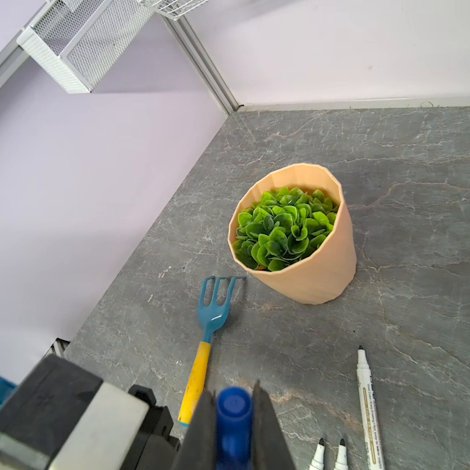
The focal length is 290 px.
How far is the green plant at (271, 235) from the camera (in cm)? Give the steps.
Physical size ~ 12.2 cm
Opposite edges: (241, 262), (323, 192)
Size in pixels = sqrt((323 - 241)**2 + (262 - 192)**2) = 108 px
Distance = focal length * physical size / size in pixels = 290 * 12.2 / 108 = 32.8 cm
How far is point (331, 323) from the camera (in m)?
0.351
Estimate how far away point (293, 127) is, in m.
0.580
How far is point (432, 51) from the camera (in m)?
0.398
